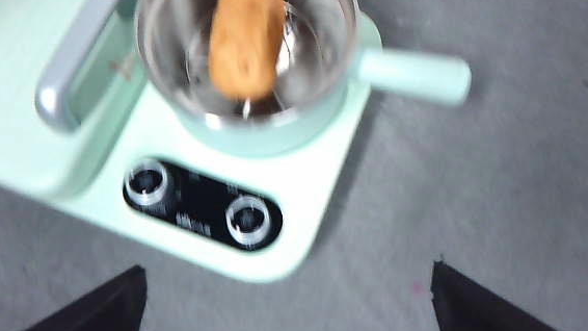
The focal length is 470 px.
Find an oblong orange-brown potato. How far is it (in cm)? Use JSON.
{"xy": [249, 15], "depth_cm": 31.9}
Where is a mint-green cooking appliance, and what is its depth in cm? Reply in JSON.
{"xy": [57, 110], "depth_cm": 33.6}
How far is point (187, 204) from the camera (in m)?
0.37
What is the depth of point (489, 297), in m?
0.10
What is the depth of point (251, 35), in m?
0.32
